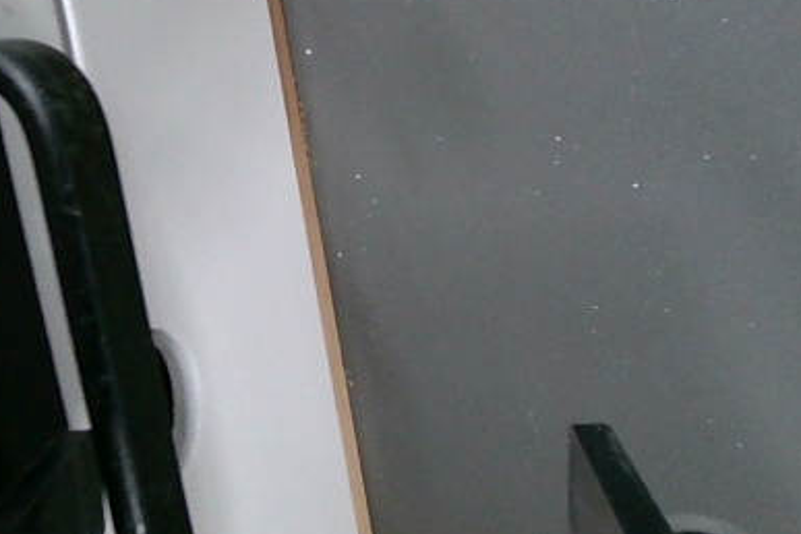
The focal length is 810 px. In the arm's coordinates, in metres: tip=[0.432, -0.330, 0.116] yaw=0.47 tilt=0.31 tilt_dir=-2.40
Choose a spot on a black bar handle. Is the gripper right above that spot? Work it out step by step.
Black bar handle: pixel (106, 290)
Going straight down, the gripper lands at: (467, 292)
Offset right in the picture ≈ -0.024 m
Offset up in the picture ≈ 0.050 m
Picture right, in the arm's axes = (cos(yaw), sin(yaw)) = (cos(0.47), sin(0.47)) = (0.892, 0.453)
Picture up, in the arm's axes = (-sin(yaw), cos(yaw)) = (-0.453, 0.892)
Move = offset right × picture right + offset up × picture up = -0.024 × (0.892, 0.453) + 0.050 × (-0.453, 0.892) = (-0.044, 0.034) m
Target = tip + move = (0.432, -0.330) + (-0.044, 0.034) = (0.388, -0.296) m
Length of the move = √((-0.044)² + 0.034²) = 0.056 m
Lined up (within 0.02 m)? 0.056 ≥ 0.02, so no
